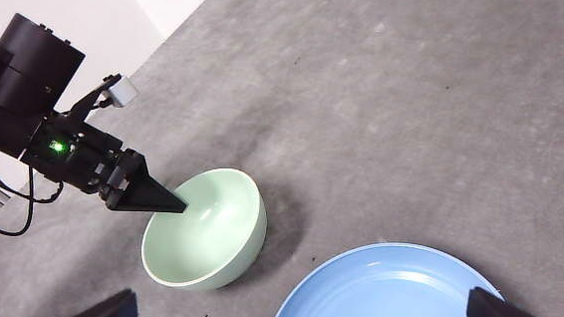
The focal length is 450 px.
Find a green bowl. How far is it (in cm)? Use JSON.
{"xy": [195, 250], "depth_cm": 50.1}
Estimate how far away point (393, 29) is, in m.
0.601
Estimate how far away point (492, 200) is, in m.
0.398
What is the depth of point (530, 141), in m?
0.418
